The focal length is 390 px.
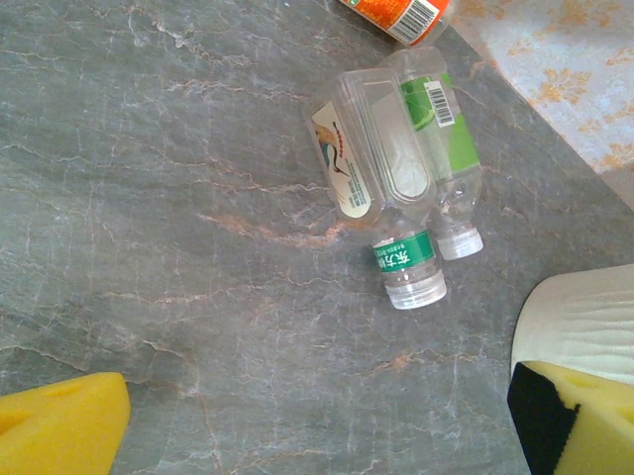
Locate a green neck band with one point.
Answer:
[404,253]

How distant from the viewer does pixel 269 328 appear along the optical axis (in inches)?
9.81

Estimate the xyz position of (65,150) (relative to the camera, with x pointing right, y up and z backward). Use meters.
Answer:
(-0.132, 0.047, -0.207)

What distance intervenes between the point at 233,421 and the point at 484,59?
0.44 metres

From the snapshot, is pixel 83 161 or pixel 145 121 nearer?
pixel 83 161

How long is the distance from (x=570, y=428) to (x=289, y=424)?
20.6 centimetres

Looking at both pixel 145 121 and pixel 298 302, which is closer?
pixel 145 121

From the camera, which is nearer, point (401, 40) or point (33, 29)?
point (33, 29)

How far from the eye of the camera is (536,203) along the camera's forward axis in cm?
43.2

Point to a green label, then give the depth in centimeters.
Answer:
(441, 130), 27.9 centimeters

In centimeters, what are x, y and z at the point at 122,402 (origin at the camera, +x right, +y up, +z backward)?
(-4.8, -4.1, -9.8)

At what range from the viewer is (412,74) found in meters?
0.28

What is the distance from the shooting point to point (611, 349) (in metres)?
0.30

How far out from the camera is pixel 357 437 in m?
0.27

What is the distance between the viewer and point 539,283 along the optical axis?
16.02 inches

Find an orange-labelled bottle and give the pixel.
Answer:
[396,13]

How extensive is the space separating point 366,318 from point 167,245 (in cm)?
14.9

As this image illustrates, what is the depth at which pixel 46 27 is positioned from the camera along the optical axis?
212mm

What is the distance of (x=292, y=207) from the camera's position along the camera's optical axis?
27.2 centimetres

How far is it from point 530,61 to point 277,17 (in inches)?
11.59
